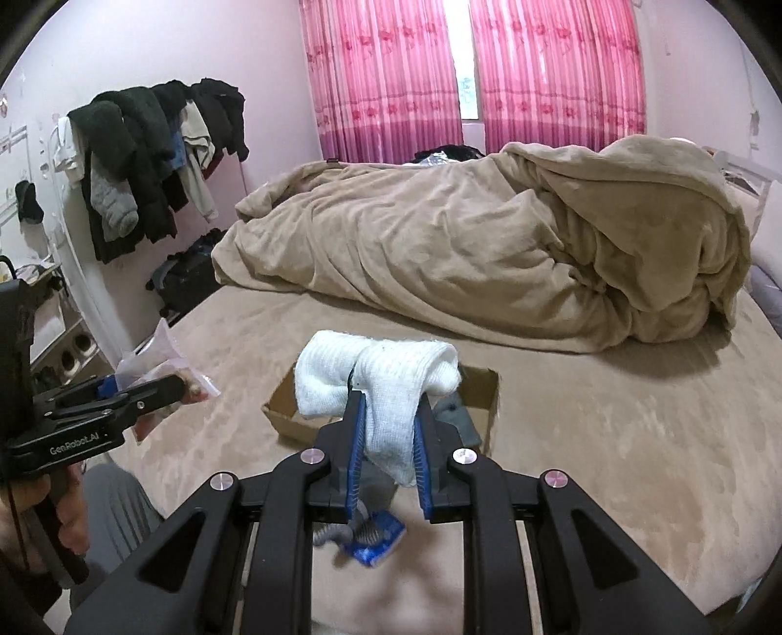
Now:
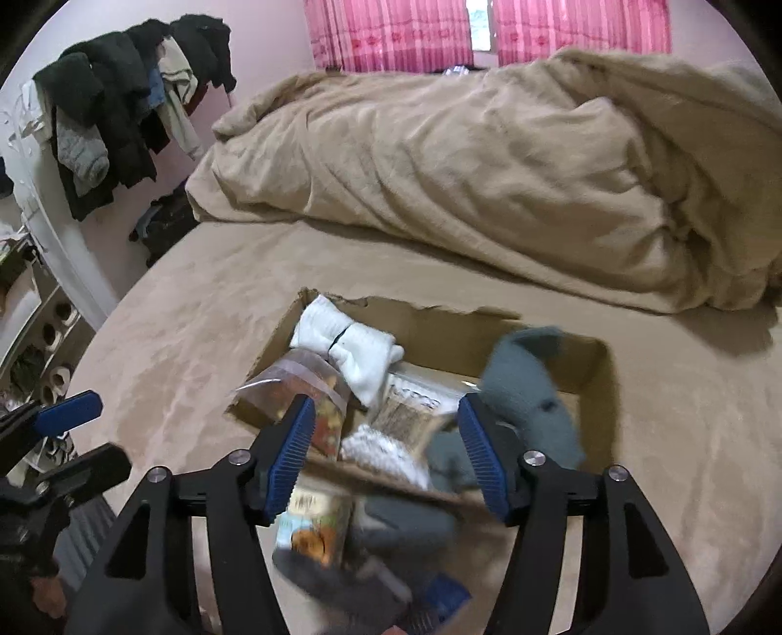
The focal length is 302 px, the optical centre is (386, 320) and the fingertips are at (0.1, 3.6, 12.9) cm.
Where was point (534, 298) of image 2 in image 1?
[467, 348]
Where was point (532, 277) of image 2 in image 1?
[467, 334]
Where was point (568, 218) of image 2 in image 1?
[488, 291]
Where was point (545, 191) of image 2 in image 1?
[471, 274]
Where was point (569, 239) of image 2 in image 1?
[491, 305]
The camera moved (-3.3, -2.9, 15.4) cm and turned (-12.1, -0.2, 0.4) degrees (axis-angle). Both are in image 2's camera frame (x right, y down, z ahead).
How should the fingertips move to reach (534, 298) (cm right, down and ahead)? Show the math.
Match in image 1: (467, 348)
Lens distortion: too large to triangulate
Depth by eye ≈ 30.3 cm
Right of the camera ≈ 16.2 cm
Down from the camera ≈ -2.4 cm
Offset = (right, down, depth) − fingertips = (16.2, -2.4, 30.3) − (0.1, 3.6, 12.9) = (16.1, -6.0, 17.4) cm
Between the fingers? no
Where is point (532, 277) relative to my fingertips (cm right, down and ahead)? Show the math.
Match in image 1: (467, 334)
Lens distortion: too large to triangulate
Depth by eye ≈ 31.1 cm
Right of the camera ≈ 16.6 cm
Down from the camera ≈ -4.8 cm
Offset = (right, down, depth) − fingertips = (16.6, -4.8, 31.1) − (0.1, 3.6, 12.9) = (16.5, -8.4, 18.2) cm
Between the fingers? no
